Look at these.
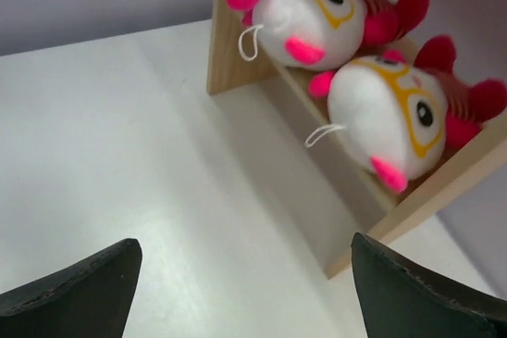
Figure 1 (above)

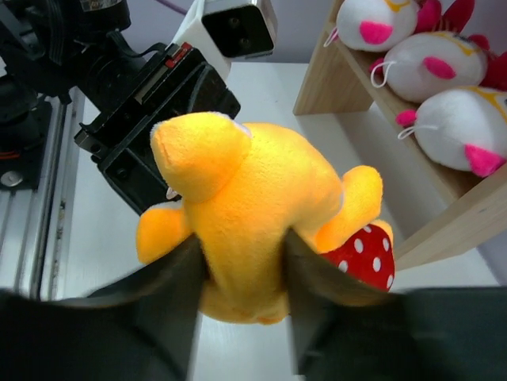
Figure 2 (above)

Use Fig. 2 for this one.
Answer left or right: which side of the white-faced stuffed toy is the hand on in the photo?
left

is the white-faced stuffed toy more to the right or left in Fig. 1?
right

